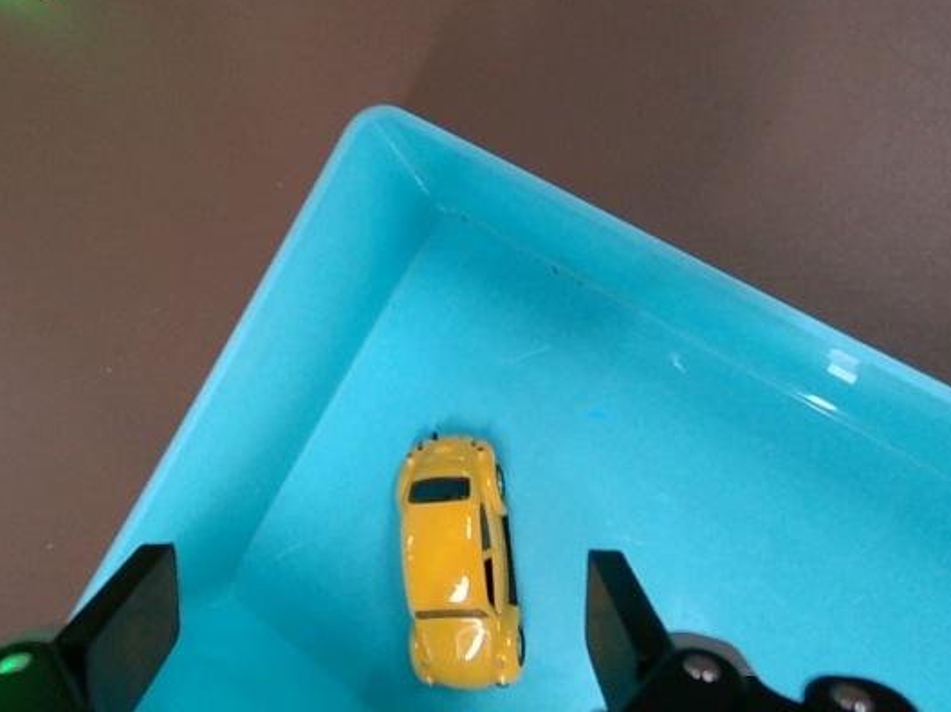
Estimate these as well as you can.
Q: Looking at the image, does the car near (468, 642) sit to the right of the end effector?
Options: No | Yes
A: Yes
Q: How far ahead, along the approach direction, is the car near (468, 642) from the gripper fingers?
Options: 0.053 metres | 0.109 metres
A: 0.109 metres
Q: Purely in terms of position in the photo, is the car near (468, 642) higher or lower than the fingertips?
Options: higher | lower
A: lower
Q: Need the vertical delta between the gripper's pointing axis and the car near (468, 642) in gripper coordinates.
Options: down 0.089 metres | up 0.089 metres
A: down 0.089 metres
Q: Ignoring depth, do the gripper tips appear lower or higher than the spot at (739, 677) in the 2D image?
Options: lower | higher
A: higher
